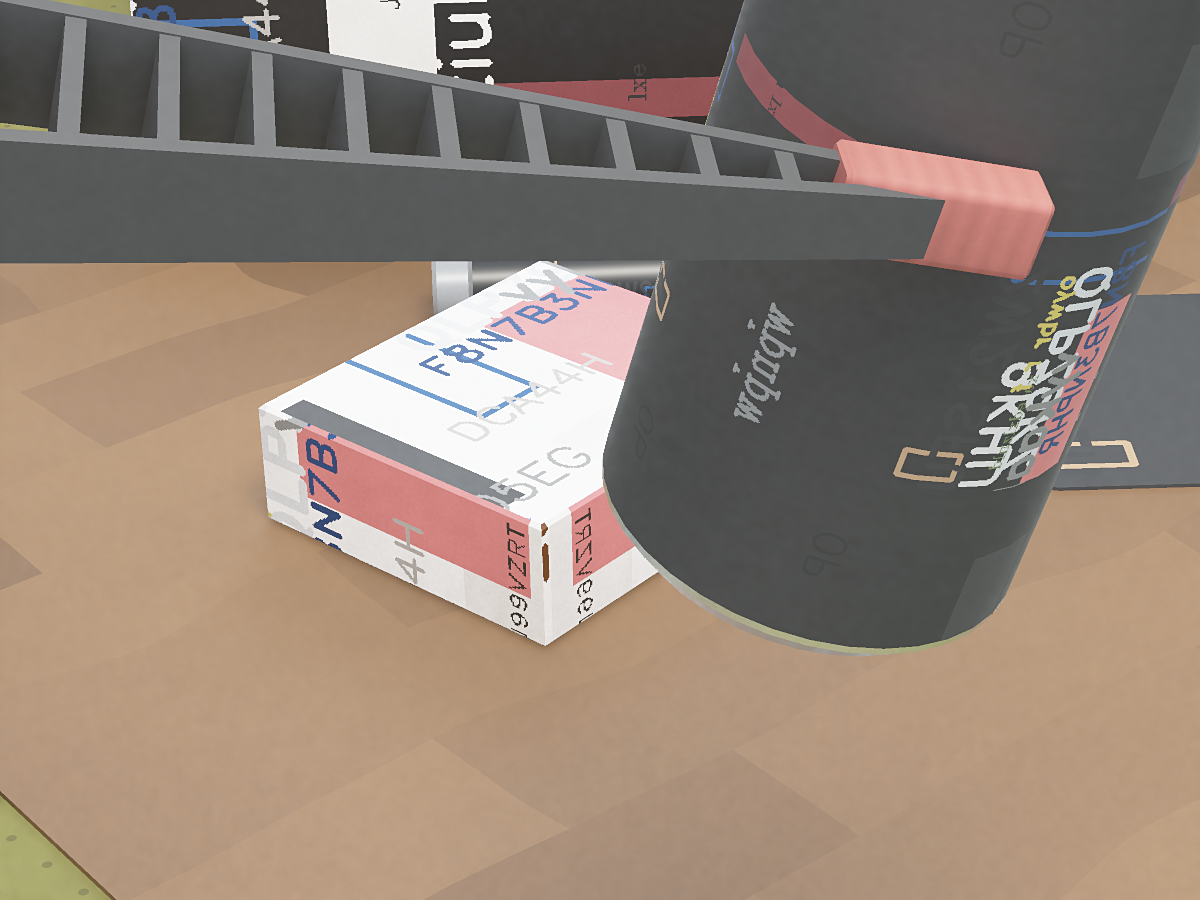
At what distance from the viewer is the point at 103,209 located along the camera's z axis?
248 millimetres

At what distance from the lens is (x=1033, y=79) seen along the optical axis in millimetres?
282

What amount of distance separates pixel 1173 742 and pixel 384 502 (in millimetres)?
156

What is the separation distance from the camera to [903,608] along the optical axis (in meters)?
0.325

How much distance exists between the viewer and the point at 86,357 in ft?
2.073

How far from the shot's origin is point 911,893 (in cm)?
46.1

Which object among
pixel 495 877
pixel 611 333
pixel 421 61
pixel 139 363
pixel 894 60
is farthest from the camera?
pixel 421 61

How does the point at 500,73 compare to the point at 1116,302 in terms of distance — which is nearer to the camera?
the point at 1116,302

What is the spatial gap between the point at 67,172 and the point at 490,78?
1.523 feet

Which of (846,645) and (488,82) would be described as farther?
(488,82)

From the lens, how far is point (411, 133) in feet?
0.895

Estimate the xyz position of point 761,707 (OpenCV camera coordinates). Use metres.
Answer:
(0.029, 0.047, 0.508)

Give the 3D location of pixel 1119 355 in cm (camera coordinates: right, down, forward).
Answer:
(11.6, -2.1, 62.1)

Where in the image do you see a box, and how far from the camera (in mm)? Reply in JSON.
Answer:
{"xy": [473, 452], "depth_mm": 537}

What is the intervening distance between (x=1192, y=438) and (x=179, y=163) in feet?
1.240

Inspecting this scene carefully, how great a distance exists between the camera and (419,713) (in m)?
0.508

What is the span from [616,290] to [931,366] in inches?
11.65

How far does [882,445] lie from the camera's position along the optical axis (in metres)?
0.309
